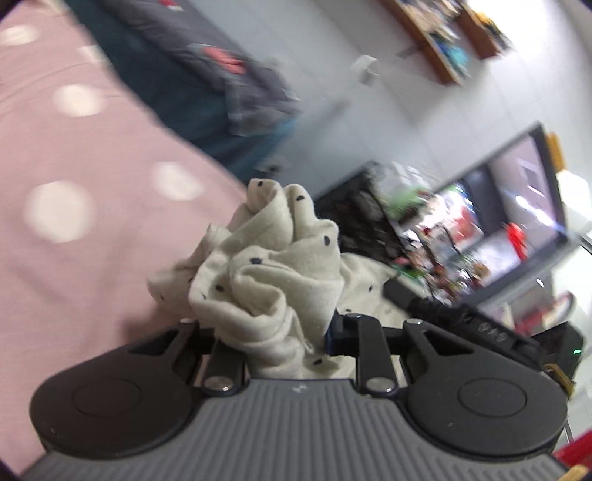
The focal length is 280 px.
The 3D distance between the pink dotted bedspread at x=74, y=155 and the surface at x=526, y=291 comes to 226.5 centimetres.
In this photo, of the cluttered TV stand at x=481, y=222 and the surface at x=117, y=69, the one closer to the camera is the surface at x=117, y=69.
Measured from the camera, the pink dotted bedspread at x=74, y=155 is 20.8 centimetres away.
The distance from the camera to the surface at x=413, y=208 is 106.2 centimetres.
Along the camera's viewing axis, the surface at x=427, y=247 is 405.6 centimetres out.
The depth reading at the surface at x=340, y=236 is 108.3 centimetres.
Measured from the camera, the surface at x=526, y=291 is 141.5 centimetres away.
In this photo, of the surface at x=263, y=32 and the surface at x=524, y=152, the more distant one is the surface at x=524, y=152.
